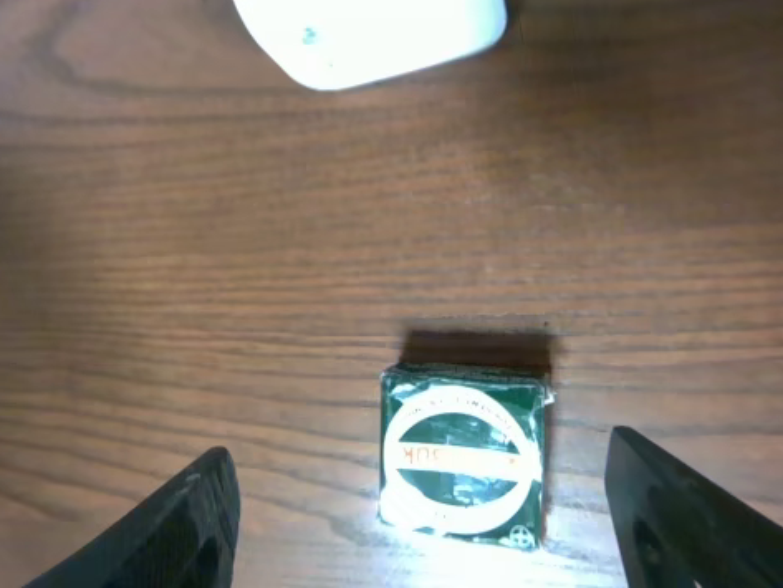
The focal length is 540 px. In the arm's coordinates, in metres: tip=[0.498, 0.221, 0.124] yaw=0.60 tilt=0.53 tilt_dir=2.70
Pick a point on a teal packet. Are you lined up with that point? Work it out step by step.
Teal packet: at (462, 453)
Where the gripper would land: (490, 391)
Gap right in the image ≈ -0.011 m
Gap up in the image ≈ -0.023 m
Image right, in the arm's axes = (cos(yaw), sin(yaw)) = (cos(0.60), sin(0.60)) = (0.825, 0.565)
Image up, in the arm's axes = (-sin(yaw), cos(yaw)) = (-0.565, 0.825)
Move = gap right · image right + gap up · image up = -0.011 · (0.825, 0.565) + (-0.023) · (-0.565, 0.825) = (0.004, -0.025) m
New position = tip + move = (0.498, 0.221) + (0.004, -0.025) = (0.502, 0.196) m
Distance to move = √(0.004² + (-0.025)²) = 0.025 m
Lined up (within 0.02 m)? 0.025 ≥ 0.02, so no
